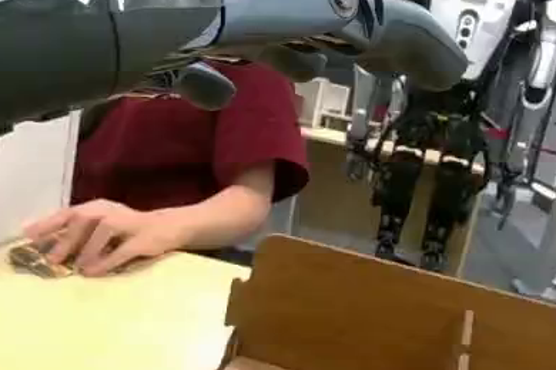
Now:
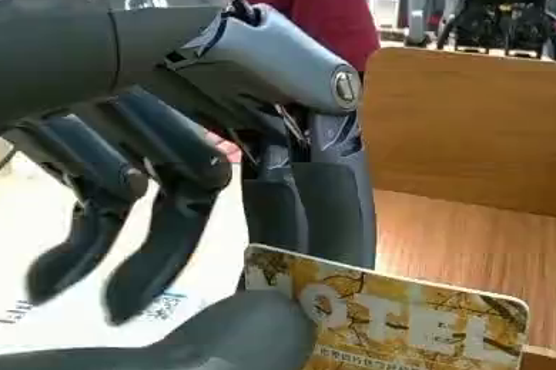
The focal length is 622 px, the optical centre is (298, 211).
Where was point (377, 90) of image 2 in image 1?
[263, 272]
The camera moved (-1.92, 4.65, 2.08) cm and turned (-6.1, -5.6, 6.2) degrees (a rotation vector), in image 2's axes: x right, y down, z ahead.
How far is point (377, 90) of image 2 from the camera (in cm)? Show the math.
Match in image 1: (263, 272)
Lens distortion: small
Without the rotation = (263, 272) rotated by (6.1, 5.6, -6.2) degrees = (327, 206)
Disparity in y = 206 - 90 = 116 px
Pixels from centre = 206 - 211 = -5 px
Depth = (focal length · move down - pixels from centre · move ahead) / disparity = (622 · 4.65 - (-5) · 2.08) / 116 = (2892.3 - (-10.4)) / 116 = 2902.7 / 116 = 25.0 cm
